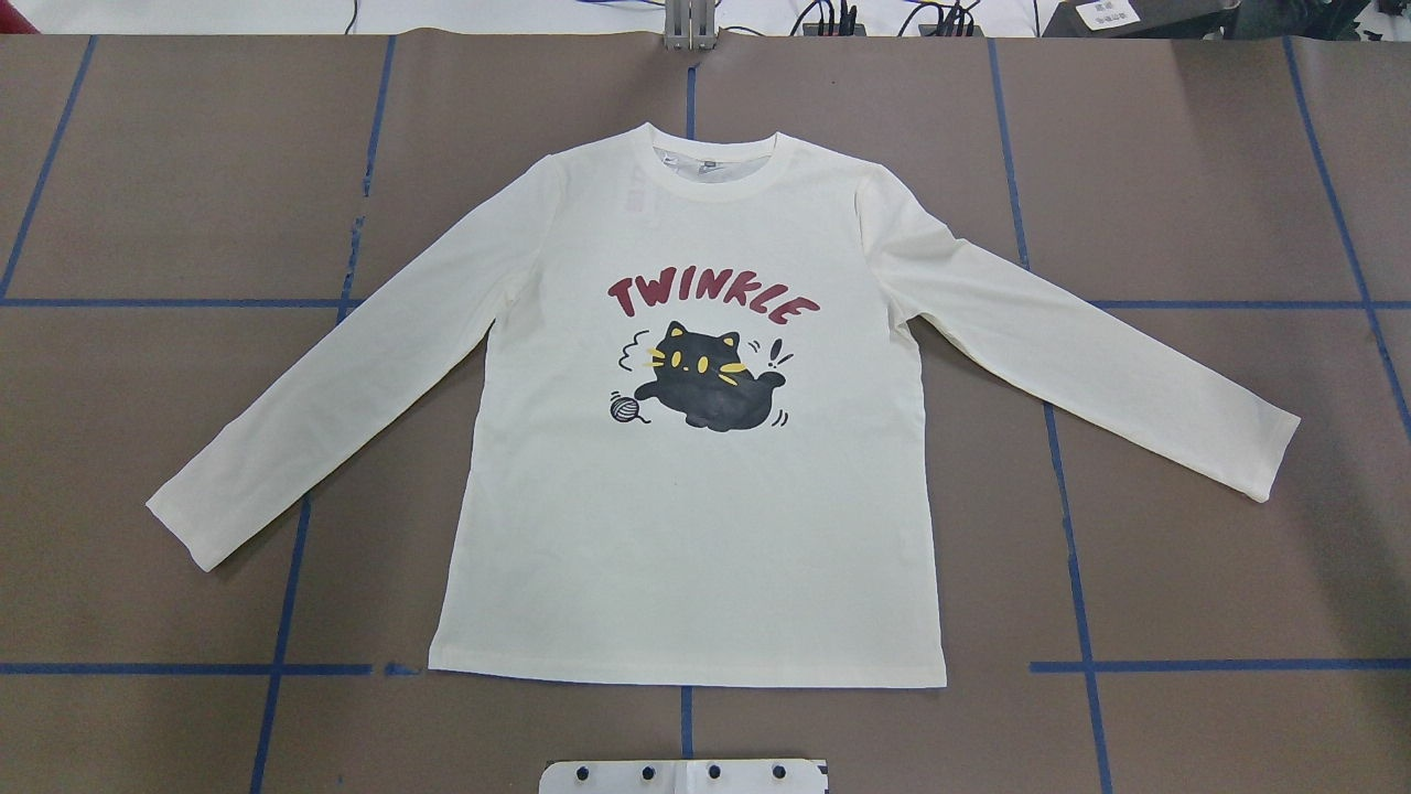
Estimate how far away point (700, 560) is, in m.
0.791
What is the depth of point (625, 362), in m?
0.869
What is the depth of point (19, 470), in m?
0.818
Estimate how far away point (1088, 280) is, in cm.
91.4
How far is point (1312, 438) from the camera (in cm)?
85.0
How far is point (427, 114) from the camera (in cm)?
98.1
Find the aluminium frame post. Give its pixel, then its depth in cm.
(689, 24), 99.1 cm
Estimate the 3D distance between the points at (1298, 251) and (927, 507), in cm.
57.6
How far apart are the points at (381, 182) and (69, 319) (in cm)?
37.9
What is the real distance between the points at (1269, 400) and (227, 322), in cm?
118.1
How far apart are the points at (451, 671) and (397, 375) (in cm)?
32.5
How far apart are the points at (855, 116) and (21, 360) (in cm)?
101.5
